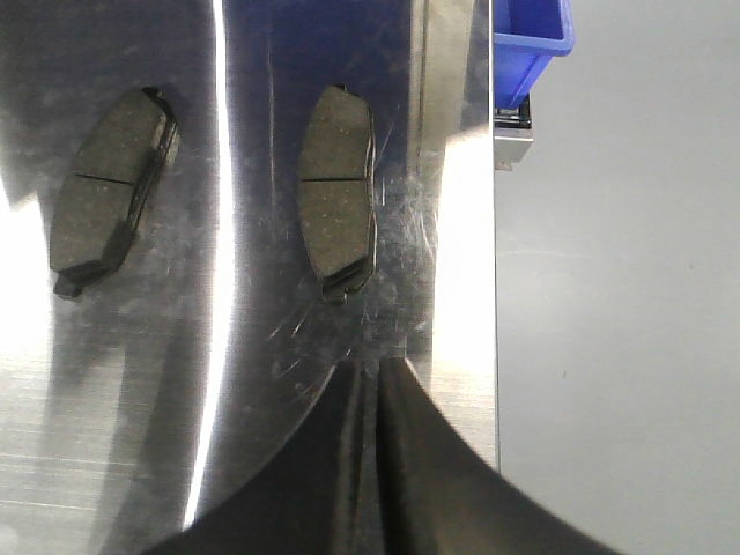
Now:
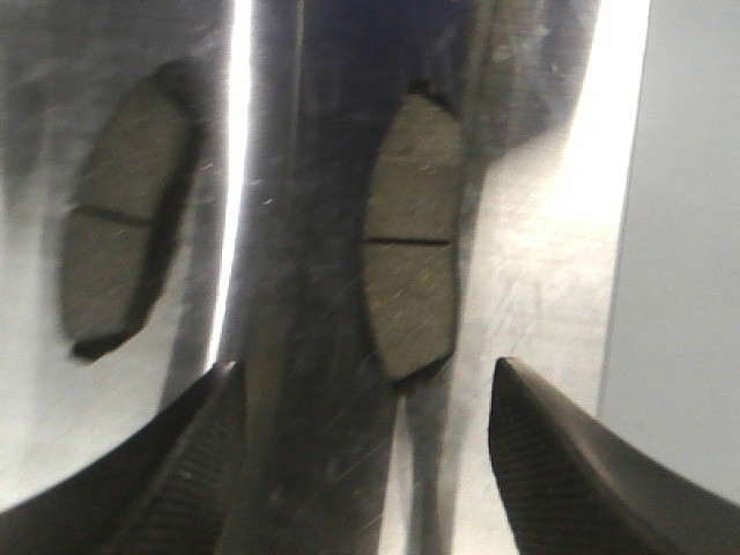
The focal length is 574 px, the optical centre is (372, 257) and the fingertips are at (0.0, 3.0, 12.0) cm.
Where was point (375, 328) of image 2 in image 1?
[309, 241]
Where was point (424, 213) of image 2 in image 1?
[342, 159]
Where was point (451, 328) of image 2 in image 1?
[366, 238]
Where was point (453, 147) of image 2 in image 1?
[361, 116]
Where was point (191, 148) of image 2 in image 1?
[166, 131]
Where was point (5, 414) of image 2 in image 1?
out of view
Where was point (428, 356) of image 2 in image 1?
[350, 257]
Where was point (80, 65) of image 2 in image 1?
[83, 92]
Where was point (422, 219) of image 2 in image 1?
[340, 163]
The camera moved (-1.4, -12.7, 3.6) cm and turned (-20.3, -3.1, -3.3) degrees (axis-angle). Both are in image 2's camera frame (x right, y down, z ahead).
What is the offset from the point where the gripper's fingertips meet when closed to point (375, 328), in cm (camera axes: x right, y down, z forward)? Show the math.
Match in image 1: (309, 241)
Lens distortion: small
Without the rotation = (309, 241) rotated by (20.3, 3.1, 3.3) degrees = (344, 24)
Parallax in y = 24 - 328 = -304 px
Pixels from centre = 24 - 257 = -233 px
Depth = (focal length * move down - pixels from centre * move ahead) / parallax = (574 * (-12.7) - (-233) * 3.6) / (-304) = (-7289.8 - (-838.8)) / (-304) = -6451 / (-304) = 21.2 cm
Right of the camera = (x - centre x) * depth / focal length = (375 - 372) * 21.2 / 574 = 0.1 cm
Down from the camera = (y - centre y) * depth / focal length = (328 - 257) * 21.2 / 574 = 2.6 cm
Offset = (right, down, depth) - fingertips = (0.1, 2.6, 21.2) - (0.0, 3.0, 12.0) = (0.1, -0.4, 9.2) cm
Between the fingers? no
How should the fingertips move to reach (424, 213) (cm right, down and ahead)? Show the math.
Match in image 1: (342, 159)
Lens distortion: small
Without the rotation = (342, 159) rotated by (20.3, 3.1, 3.3) degrees = (384, -75)
Parallax in y = -75 - 213 = -288 px
Pixels from centre = -75 - 257 = -332 px
Depth = (focal length * move down - pixels from centre * move ahead) / parallax = (574 * (-12.7) - (-332) * 3.6) / (-288) = (-7289.8 - (-1195.2)) / (-288) = -6094.6 / (-288) = 21.2 cm
Right of the camera = (x - centre x) * depth / focal length = (424 - 372) * 21.2 / 574 = 1.9 cm
Down from the camera = (y - centre y) * depth / focal length = (213 - 257) * 21.2 / 574 = -1.6 cm
Offset = (right, down, depth) - fingertips = (1.9, -1.6, 21.2) - (0.0, 3.0, 12.0) = (1.9, -4.6, 9.2) cm
Between the fingers? no
